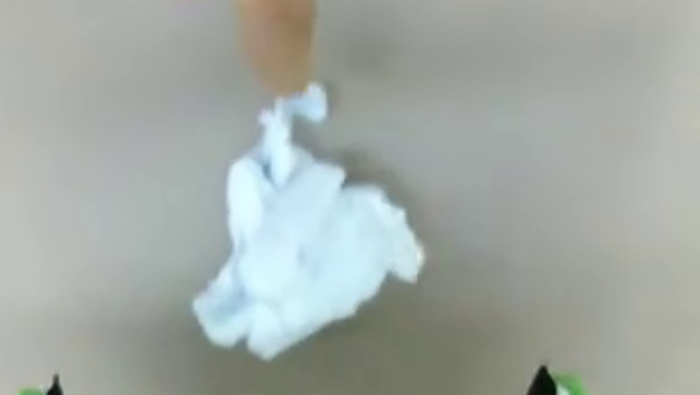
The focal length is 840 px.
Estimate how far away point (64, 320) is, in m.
0.250
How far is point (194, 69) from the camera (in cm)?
24.5
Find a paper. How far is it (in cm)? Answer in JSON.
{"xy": [318, 243], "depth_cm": 19.4}
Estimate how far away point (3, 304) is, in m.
0.254
